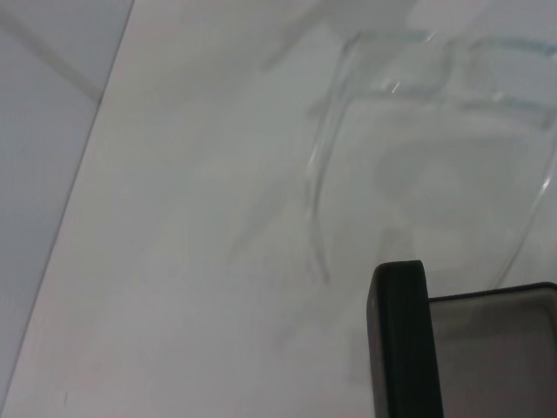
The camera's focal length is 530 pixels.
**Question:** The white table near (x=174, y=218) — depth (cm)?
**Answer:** 41.7 centimeters from the camera.

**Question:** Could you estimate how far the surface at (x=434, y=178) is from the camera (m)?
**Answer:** Looks like 0.325 meters.

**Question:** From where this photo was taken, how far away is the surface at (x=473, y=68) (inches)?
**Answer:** Approximately 13.6 inches.

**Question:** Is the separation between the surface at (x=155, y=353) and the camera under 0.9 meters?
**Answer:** yes

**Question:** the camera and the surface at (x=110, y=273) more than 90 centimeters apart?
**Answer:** no

